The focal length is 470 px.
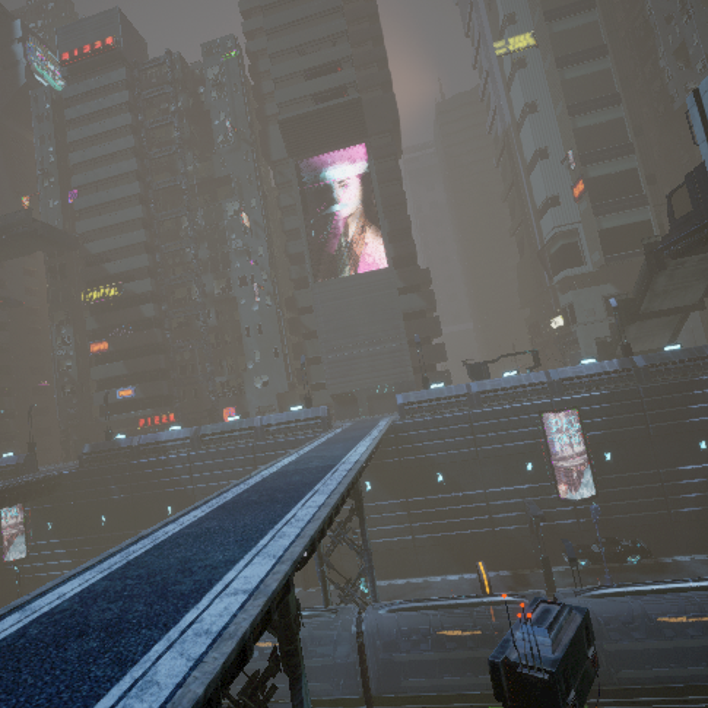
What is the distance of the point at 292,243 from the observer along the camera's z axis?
54.8 meters

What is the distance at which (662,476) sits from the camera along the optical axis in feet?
116

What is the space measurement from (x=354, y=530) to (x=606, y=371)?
72.8 feet

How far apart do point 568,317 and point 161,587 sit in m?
59.4

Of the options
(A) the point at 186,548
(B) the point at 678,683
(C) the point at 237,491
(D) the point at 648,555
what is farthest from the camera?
(D) the point at 648,555

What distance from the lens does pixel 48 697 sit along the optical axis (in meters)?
4.88

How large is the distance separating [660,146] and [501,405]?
5256 centimetres

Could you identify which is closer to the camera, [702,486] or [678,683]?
[678,683]

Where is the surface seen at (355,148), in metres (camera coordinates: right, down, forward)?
(-0.01, -30.43, 68.11)

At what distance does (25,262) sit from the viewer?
6551 centimetres

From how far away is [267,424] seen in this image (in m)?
40.0

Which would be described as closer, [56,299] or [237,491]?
[237,491]

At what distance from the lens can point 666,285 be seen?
37002mm

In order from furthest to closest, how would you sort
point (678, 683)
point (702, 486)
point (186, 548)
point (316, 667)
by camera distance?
1. point (702, 486)
2. point (316, 667)
3. point (678, 683)
4. point (186, 548)

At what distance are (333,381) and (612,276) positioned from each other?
33.9 meters

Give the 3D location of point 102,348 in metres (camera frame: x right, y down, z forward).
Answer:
(-29.50, -0.72, 52.42)

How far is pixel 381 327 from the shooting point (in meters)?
49.8

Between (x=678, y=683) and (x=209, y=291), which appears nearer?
(x=678, y=683)

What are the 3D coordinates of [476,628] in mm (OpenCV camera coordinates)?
(4932, 11240, 20079)

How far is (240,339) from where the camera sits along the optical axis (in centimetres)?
5830

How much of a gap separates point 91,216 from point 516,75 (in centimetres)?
5528

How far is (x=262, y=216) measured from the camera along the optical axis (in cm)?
5396

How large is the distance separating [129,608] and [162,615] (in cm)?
84
